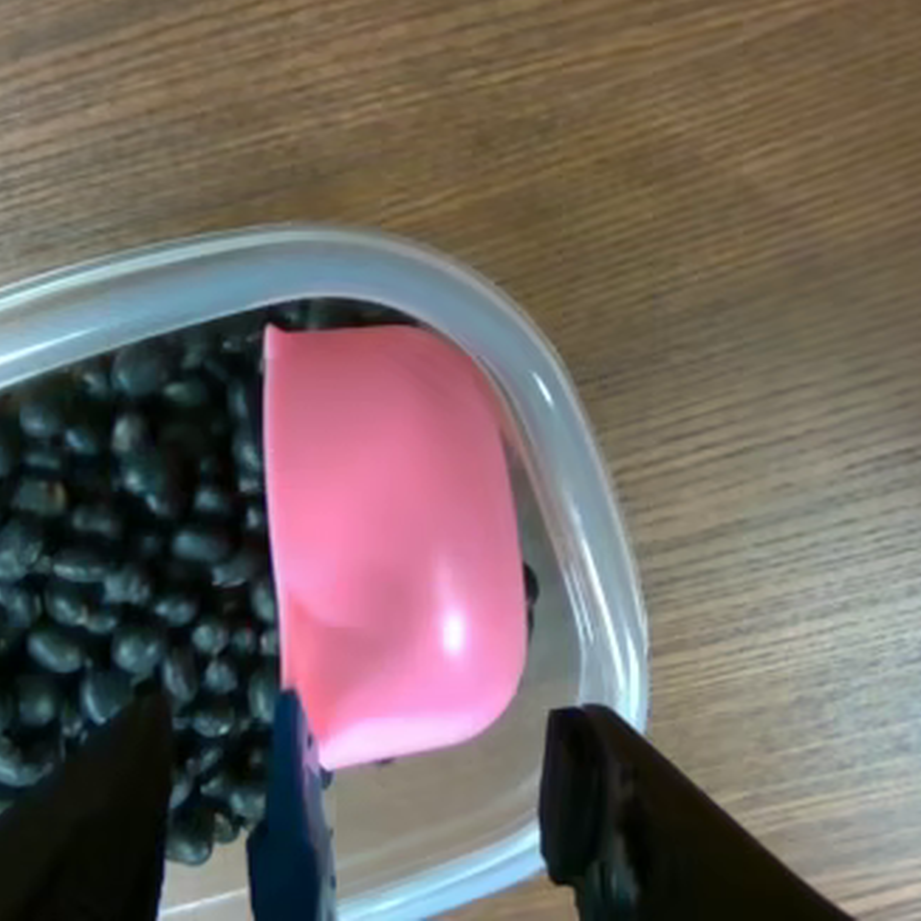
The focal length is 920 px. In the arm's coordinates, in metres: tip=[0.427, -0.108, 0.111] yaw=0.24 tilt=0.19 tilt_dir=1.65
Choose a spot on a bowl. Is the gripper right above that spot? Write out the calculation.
Bowl: pixel (433, 812)
Spot straight below the gripper: (363, 574)
Offset right in the image ≈ 0.013 m
Offset up in the image ≈ -0.052 m
Image right, in the arm's axes = (cos(yaw), sin(yaw)) = (cos(0.24), sin(0.24)) = (0.971, 0.238)
Image up, in the arm's axes = (-sin(yaw), cos(yaw)) = (-0.238, 0.971)
Move = offset right × image right + offset up × image up = 0.013 × (0.971, 0.238) + (-0.052) × (-0.238, 0.971) = (0.025, -0.047) m
New position = tip + move = (0.427, -0.108) + (0.025, -0.047) = (0.452, -0.155) m
Length of the move = √(0.025² + (-0.047)²) = 0.053 m
Lined up (within 0.02 m)? 0.053 ≥ 0.02, so no
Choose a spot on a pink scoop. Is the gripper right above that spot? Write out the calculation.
Pink scoop: pixel (391, 492)
Spot straight below the gripper: (363, 574)
Offset right in the image ≈ 0.004 m
Offset up in the image ≈ 0.012 m
Image right, in the arm's axes = (cos(yaw), sin(yaw)) = (cos(0.24), sin(0.24)) = (0.971, 0.238)
Image up, in the arm's axes = (-sin(yaw), cos(yaw)) = (-0.238, 0.971)
Move = offset right × image right + offset up × image up = 0.004 × (0.971, 0.238) + 0.012 × (-0.238, 0.971) = (0.001, 0.013) m
New position = tip + move = (0.427, -0.108) + (0.001, 0.013) = (0.428, -0.095) m
Length of the move = √(0.001² + 0.013²) = 0.013 m
Lined up (within 0.02 m)? 0.013 < 0.02, so yes
